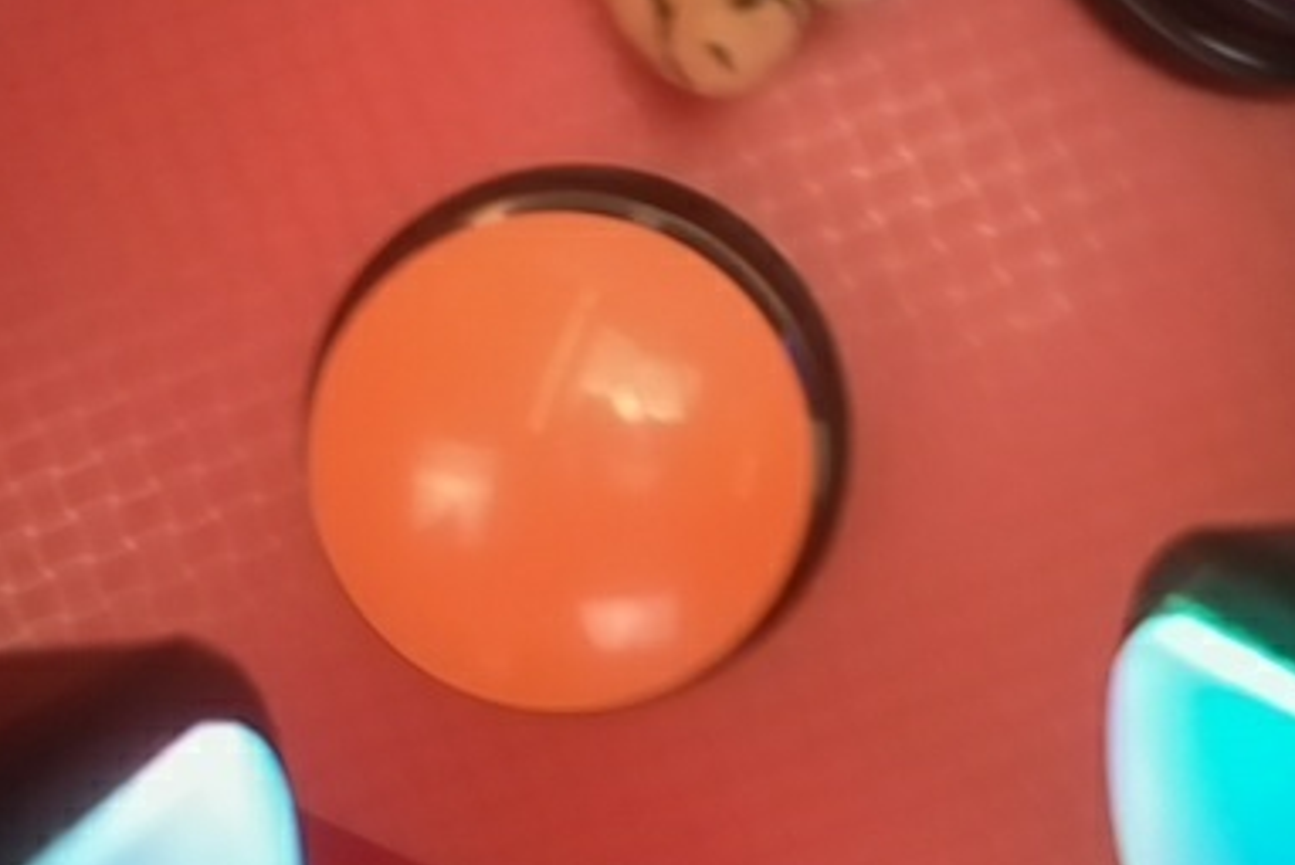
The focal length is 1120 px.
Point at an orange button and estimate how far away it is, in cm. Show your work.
Location: (547, 361)
Edges: (566, 212), (566, 710)
Size in the image = 710 − 212 = 498 px
Actual size ≈ 7.1 cm
Depth = focal length × actual size / size in the image = 1120 × 7.1 / 498 = 16.0 cm
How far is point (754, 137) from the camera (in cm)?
19.1
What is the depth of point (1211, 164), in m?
0.193
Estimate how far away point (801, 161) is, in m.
0.192
